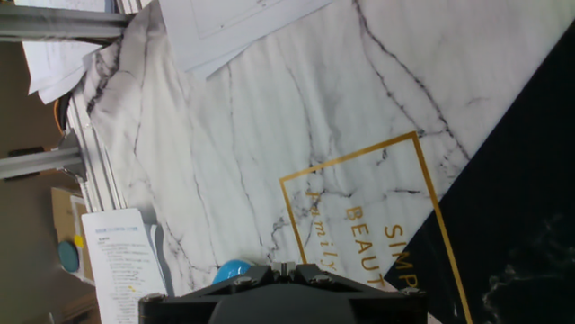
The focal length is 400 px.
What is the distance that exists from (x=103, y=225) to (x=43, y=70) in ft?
0.99

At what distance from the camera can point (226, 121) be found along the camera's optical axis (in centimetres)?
51.0

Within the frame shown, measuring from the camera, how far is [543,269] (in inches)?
13.17

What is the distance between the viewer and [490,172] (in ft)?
1.13

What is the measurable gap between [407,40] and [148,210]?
18.55 inches

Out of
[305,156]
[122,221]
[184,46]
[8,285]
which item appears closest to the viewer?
[305,156]

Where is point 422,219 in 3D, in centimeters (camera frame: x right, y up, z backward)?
(12.6, -5.8, -38.6)

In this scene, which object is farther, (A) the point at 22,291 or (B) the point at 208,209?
(A) the point at 22,291

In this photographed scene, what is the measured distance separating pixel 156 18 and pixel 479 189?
0.44 metres

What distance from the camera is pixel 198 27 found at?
1.656 feet

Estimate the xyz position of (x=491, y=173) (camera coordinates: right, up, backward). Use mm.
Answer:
(169, -13, -343)

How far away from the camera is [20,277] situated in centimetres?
178.8

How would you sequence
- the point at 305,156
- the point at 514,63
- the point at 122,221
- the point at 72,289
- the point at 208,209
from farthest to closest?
the point at 72,289
the point at 122,221
the point at 208,209
the point at 305,156
the point at 514,63

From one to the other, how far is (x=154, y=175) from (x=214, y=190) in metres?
0.13

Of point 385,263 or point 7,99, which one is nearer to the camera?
point 385,263

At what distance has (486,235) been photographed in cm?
35.5

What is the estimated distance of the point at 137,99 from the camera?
0.60 meters

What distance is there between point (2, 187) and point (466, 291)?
1966 mm

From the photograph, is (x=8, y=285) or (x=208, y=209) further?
(x=8, y=285)

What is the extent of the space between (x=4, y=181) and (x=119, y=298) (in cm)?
139.1

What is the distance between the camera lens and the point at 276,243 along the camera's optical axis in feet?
1.64

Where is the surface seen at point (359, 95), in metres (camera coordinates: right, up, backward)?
(0.068, 0.061, -0.398)

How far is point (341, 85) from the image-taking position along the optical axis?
0.41 metres
